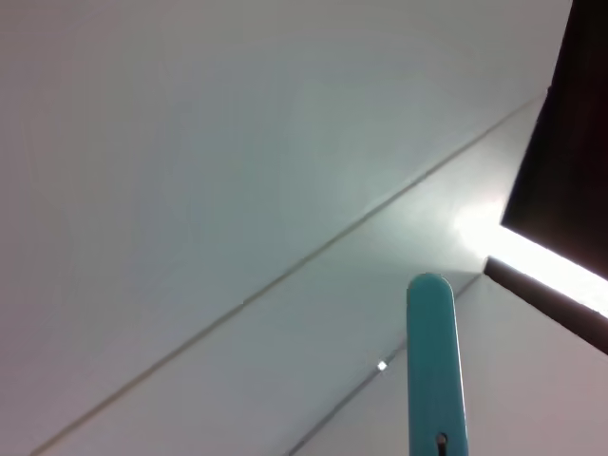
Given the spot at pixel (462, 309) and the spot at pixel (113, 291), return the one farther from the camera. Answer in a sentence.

The spot at pixel (462, 309) sits farther back.

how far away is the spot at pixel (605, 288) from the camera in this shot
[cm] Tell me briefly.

259.6 cm from the camera.

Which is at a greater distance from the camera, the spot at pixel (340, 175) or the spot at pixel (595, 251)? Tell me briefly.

The spot at pixel (595, 251).

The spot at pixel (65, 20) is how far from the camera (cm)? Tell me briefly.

Maybe 28.3 cm.

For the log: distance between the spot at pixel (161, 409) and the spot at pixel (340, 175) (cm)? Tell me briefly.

Around 27.3 cm.

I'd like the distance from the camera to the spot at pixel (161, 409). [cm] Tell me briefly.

Maybe 53.7 cm.

